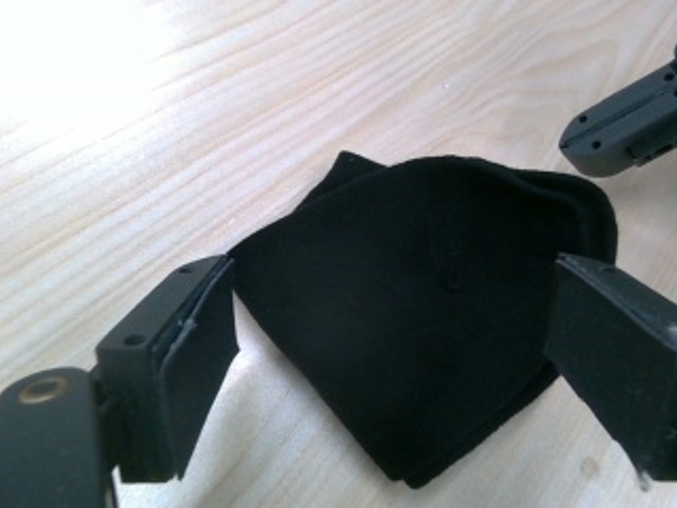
**Question:** Camera distance of the spot at pixel column 197, row 200, in centimeters?
**Answer:** about 16.6 centimeters

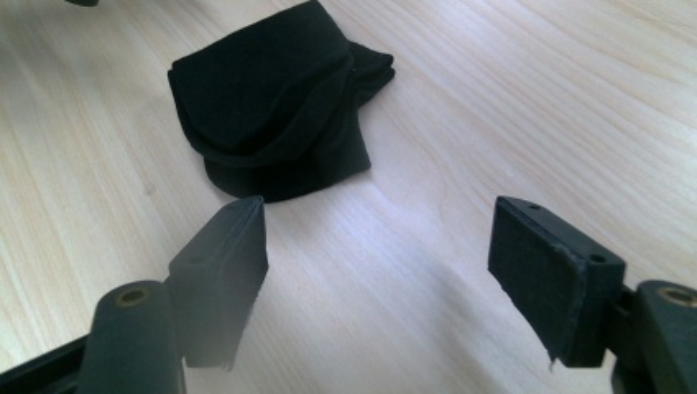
**Question:** Camera distance of the spot at pixel column 214, row 45, in centimeters?
**Answer:** about 15.6 centimeters

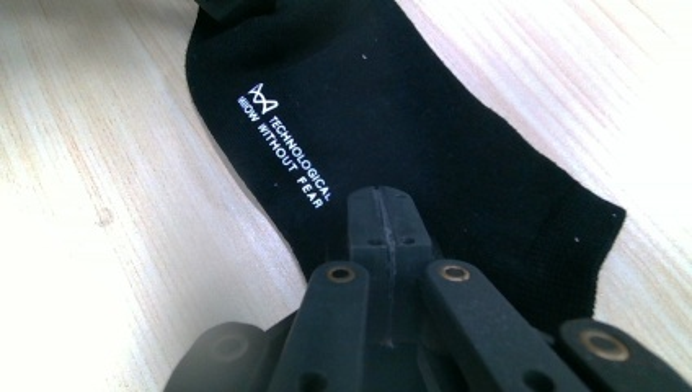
**Question:** Camera distance of the spot at pixel column 415, row 162, in centimeters?
**Answer:** about 10.5 centimeters

